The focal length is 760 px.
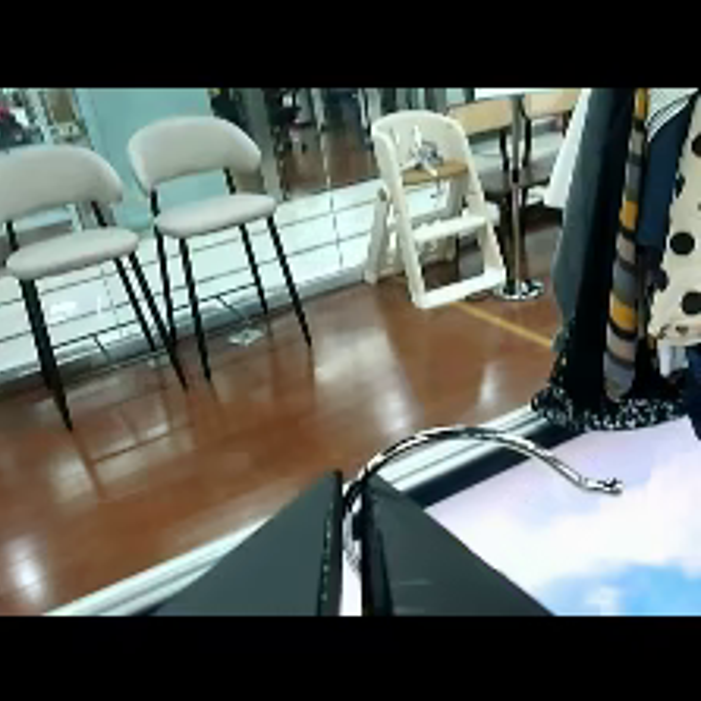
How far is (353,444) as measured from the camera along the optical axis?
232.1 centimetres

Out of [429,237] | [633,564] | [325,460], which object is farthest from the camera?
[429,237]

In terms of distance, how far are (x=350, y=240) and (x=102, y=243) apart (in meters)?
1.459

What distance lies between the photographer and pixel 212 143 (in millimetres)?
2831

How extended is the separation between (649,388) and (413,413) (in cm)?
139.7

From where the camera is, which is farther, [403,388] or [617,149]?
[403,388]

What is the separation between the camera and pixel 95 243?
258.3cm

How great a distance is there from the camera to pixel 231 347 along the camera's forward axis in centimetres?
315.6

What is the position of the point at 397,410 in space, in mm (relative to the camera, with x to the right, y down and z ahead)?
(154, 196, 2476)

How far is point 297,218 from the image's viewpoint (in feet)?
12.221

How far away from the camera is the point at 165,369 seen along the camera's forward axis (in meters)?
3.055

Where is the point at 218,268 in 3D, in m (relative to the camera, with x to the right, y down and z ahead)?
(-0.609, -0.378, 3.483)

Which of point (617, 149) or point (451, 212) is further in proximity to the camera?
point (451, 212)

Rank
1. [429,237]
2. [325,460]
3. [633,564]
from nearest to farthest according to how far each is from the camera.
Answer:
1. [633,564]
2. [325,460]
3. [429,237]

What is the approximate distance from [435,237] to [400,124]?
55.4 centimetres

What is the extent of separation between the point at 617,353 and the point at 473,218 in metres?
2.434

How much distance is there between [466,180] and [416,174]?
23.3 centimetres

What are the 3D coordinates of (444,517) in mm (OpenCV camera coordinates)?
(122, 217, 980)

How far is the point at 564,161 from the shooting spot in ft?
3.625

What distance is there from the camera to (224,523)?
2.050m

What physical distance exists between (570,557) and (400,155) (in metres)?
2.717

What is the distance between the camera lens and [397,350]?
113.57 inches

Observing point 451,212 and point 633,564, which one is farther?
point 451,212
